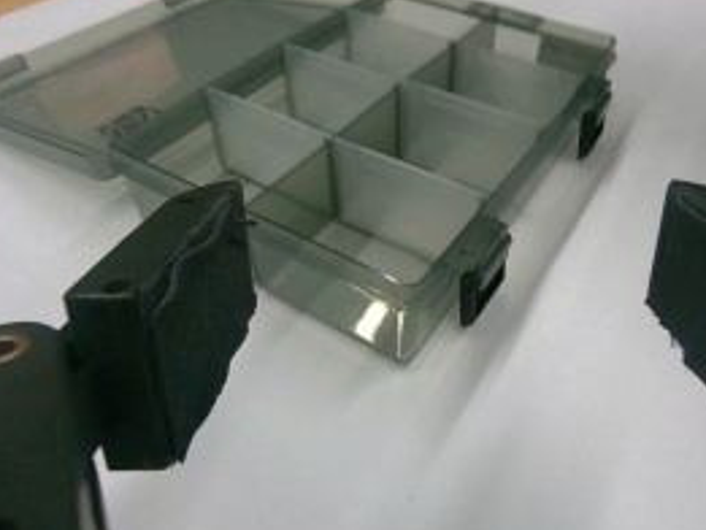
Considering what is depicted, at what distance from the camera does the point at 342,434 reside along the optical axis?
181mm

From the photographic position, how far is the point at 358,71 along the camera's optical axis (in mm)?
253

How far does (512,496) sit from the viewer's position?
0.164 metres

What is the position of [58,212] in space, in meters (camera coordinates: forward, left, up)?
(0.256, 0.121, 0.022)

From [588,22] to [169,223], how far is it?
0.382 meters

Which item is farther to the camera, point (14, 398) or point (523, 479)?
point (523, 479)

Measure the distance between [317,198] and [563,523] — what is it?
139 millimetres

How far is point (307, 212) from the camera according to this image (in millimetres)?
226

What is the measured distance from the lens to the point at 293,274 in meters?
0.199

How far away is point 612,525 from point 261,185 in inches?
7.38

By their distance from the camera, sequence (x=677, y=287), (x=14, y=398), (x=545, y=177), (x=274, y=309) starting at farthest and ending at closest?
(x=545, y=177) > (x=274, y=309) > (x=677, y=287) > (x=14, y=398)

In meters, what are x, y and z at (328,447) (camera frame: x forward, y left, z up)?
(0.178, 0.007, -0.054)

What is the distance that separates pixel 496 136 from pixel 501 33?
0.331 feet

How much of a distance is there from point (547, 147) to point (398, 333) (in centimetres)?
9.9

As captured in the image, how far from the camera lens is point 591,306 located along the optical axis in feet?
0.691

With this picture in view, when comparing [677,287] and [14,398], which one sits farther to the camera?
[677,287]

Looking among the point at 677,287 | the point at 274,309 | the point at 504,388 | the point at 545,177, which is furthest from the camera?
the point at 545,177

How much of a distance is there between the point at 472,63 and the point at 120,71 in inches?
7.70

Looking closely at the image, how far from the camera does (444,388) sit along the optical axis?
0.624 ft

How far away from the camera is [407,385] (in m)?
0.192

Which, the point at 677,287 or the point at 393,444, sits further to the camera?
the point at 393,444

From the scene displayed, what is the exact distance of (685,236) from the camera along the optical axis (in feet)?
0.280

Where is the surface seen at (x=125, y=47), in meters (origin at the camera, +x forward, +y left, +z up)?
(0.356, 0.133, 0.129)
